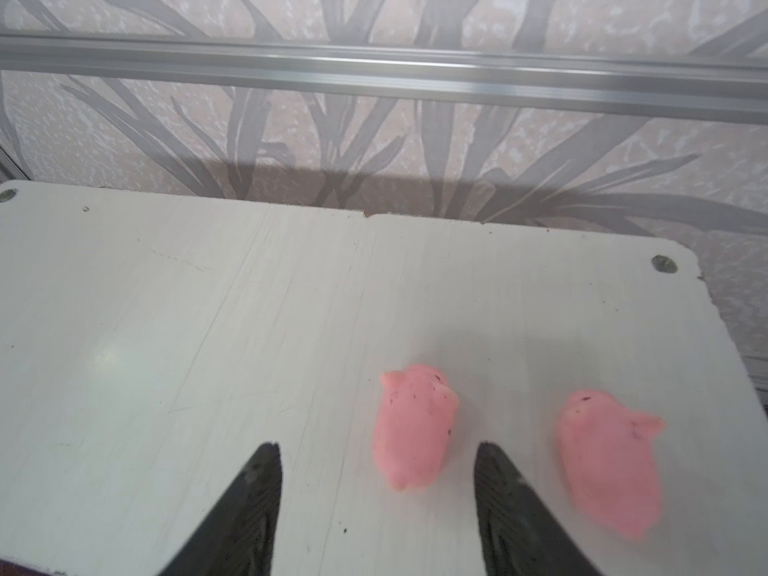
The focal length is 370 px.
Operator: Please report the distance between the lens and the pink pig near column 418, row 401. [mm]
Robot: 151 millimetres.
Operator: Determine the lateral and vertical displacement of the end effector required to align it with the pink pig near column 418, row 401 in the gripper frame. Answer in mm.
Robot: Right by 17 millimetres / down by 32 millimetres.
